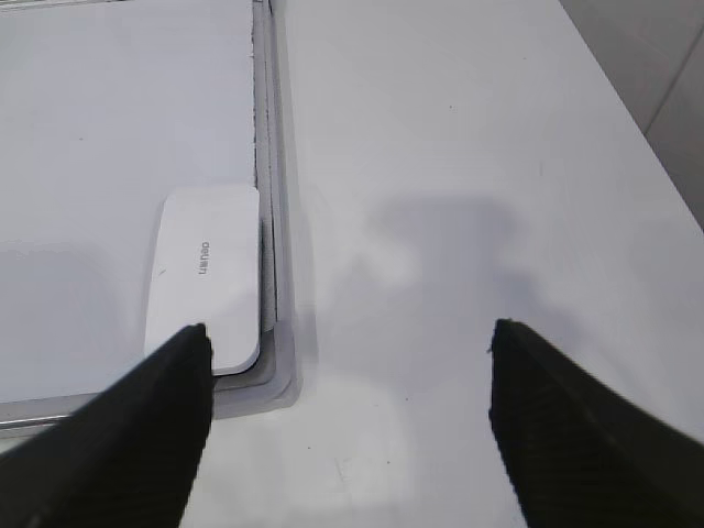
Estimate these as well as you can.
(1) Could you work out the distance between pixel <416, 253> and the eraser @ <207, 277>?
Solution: Best guess: 13.8 cm.
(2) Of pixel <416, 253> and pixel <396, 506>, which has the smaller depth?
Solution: Pixel <396, 506> is nearer.
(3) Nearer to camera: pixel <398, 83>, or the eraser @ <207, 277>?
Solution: Going with the eraser @ <207, 277>.
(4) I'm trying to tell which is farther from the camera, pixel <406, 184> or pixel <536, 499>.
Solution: Pixel <406, 184> sits farther back.
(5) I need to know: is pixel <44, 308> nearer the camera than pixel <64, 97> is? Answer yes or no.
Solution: yes
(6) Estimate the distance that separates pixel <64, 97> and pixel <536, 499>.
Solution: It comes to 47.4 cm.
